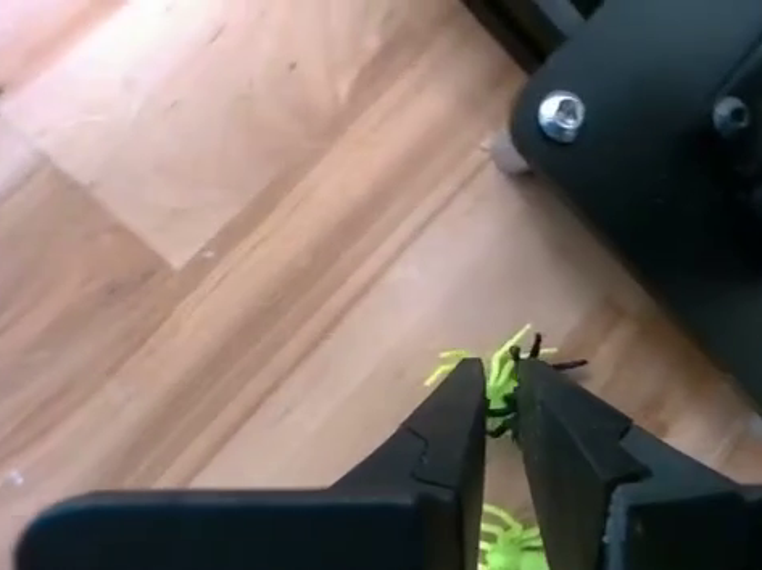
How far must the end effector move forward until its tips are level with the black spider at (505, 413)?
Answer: 9 mm ahead.
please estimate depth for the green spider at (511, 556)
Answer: The camera is 125 mm from the green spider at (511, 556).
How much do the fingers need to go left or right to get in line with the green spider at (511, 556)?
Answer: About 2 mm right, I think.
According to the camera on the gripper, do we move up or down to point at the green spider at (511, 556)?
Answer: Down in the wrist-cam view.
